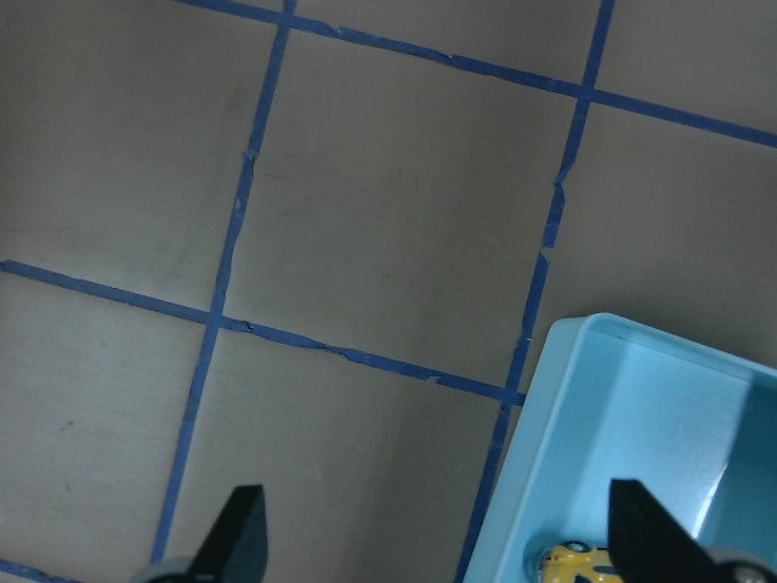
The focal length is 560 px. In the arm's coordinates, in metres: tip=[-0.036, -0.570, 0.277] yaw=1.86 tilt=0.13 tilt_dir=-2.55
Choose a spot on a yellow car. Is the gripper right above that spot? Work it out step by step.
Yellow car: pixel (573, 559)
Where the gripper would land: (422, 378)
Offset right in the picture ~ 0.109 m
Offset up in the picture ~ -0.133 m
Picture right, in the arm's axes = (cos(yaw), sin(yaw)) = (cos(1.86), sin(1.86)) = (-0.285, 0.958)
Picture up, in the arm's axes = (-sin(yaw), cos(yaw)) = (-0.958, -0.285)
Move = offset right * picture right + offset up * picture up = 0.109 * (-0.285, 0.958) + (-0.133) * (-0.958, -0.285) = (0.096, 0.142) m
Goal = tip + move = (-0.036, -0.570) + (0.096, 0.142) = (0.060, -0.428) m
Length of the move = sqrt(0.096**2 + 0.142**2) = 0.171 m
Lined up (within 0.02 m)? 0.171 >= 0.02, so no
